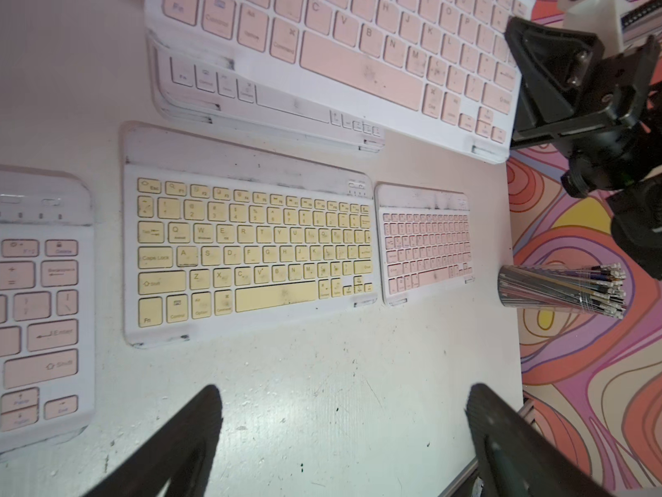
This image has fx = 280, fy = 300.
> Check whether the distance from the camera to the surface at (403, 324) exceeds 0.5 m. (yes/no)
No
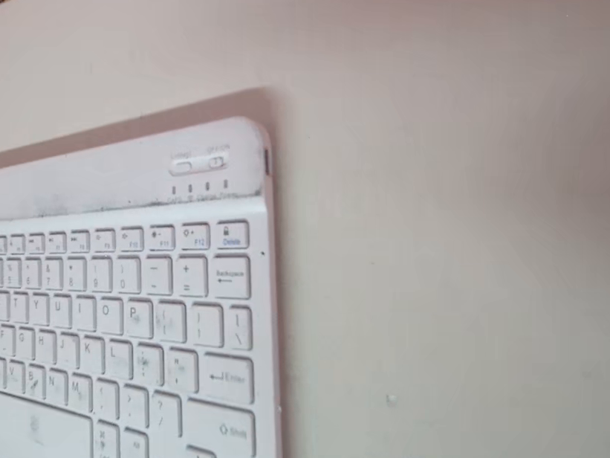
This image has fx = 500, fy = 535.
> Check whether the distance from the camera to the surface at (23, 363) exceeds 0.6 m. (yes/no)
No
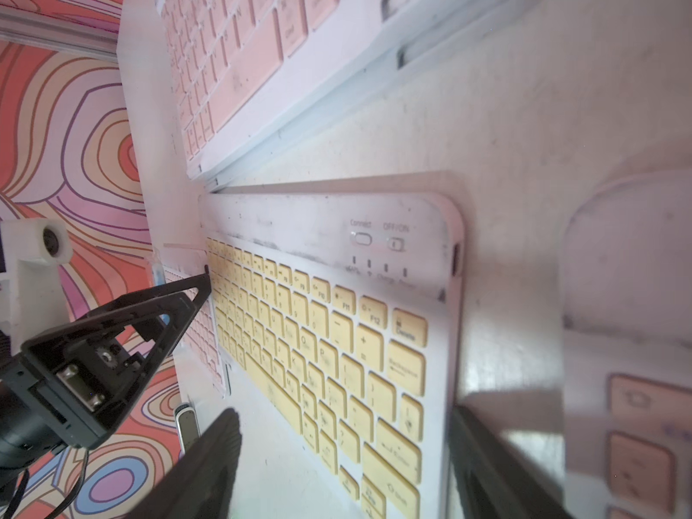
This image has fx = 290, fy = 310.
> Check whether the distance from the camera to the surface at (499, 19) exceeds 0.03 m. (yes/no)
Yes
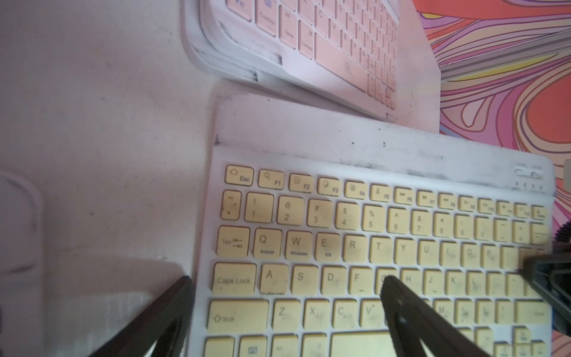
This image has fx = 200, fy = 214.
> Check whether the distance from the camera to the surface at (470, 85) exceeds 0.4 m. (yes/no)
Yes
